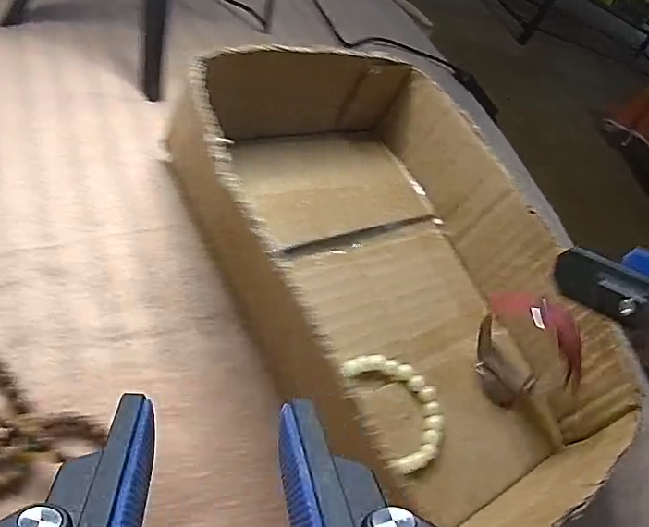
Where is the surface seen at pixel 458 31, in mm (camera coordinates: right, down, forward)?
(401, -648, 1501)

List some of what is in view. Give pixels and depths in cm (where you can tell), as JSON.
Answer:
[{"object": "open cardboard box", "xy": [488, 202], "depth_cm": 33.4}, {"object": "red-strap watch", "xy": [526, 352], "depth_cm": 32.4}, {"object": "cream bead bracelet", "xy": [406, 415]}]

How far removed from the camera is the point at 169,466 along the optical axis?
0.209m

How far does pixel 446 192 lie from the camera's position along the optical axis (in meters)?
0.355

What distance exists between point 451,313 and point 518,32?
1.727m

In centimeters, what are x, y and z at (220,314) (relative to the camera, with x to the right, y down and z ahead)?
(-4.8, 2.4, 25.9)

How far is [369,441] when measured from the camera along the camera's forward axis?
0.186 m

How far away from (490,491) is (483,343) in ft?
0.251

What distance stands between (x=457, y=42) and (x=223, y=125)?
4.352ft

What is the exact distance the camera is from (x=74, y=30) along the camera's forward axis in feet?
1.100

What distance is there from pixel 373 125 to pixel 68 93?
0.200 meters

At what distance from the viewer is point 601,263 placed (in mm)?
185

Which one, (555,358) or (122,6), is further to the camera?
(122,6)

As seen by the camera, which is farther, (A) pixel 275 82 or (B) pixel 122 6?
(B) pixel 122 6

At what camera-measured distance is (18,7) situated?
0.312m

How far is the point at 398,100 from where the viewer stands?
366 mm

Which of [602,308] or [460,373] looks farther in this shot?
[460,373]

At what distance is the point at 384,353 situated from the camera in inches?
11.13
